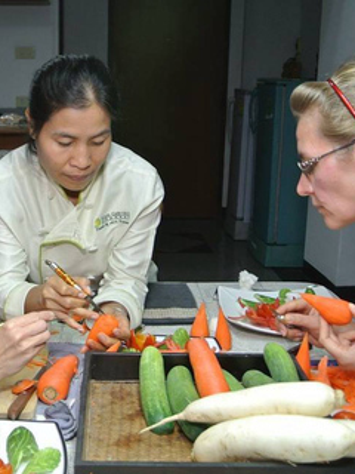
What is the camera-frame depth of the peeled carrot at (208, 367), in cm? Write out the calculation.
Opposite edges: (194, 337), (214, 394)
Actual size across the line of sight ≈ 11.5 cm
Apparent size = √((214 − 194)² + (394 − 337)²) = 60 px
Focal length ≈ 660 px
Distance = focal length × actual size / apparent size = 660 × 11.5 / 60 = 126.5 cm
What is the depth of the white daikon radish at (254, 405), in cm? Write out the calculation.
Opposite edges: (142, 428), (336, 410)
Actual size across the line of sight ≈ 32.3 cm
Apparent size = √((336 − 142)² + (428 − 410)²) = 195 px
Distance = focal length × actual size / apparent size = 660 × 32.3 / 195 = 109.3 cm
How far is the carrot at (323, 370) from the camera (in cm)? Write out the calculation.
Opposite edges: (324, 356), (326, 384)
Actual size across the line of sight ≈ 5.9 cm
Apparent size = √((326 − 324)² + (384 − 356)²) = 28 px
Distance = focal length × actual size / apparent size = 660 × 5.9 / 28 = 139.1 cm
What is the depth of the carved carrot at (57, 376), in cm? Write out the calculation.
Opposite edges: (69, 354), (48, 404)
Actual size across the line of sight ≈ 12.0 cm
Apparent size = √((69 − 48)² + (404 − 354)²) = 54 px
Distance = focal length × actual size / apparent size = 660 × 12.0 / 54 = 146.7 cm
